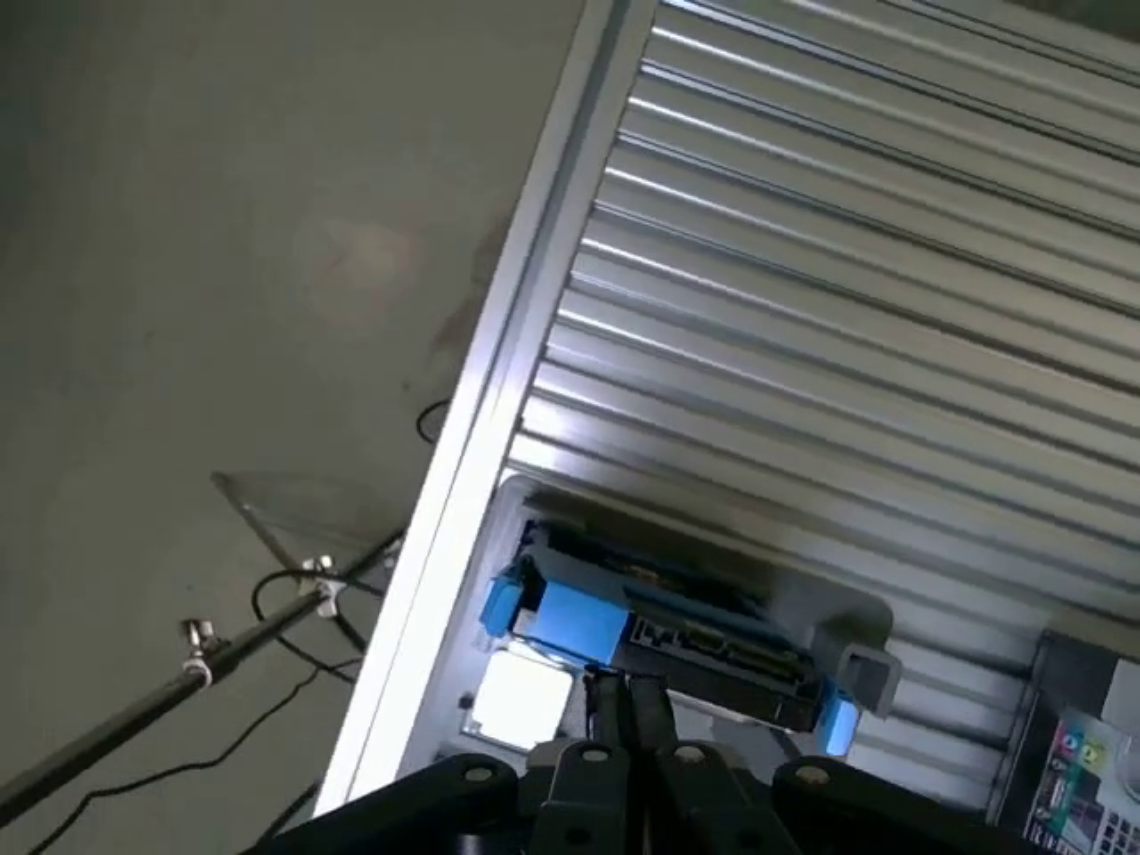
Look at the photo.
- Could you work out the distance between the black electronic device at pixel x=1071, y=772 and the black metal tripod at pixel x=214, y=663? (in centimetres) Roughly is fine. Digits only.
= 56
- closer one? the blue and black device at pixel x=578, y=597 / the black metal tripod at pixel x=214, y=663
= blue and black device
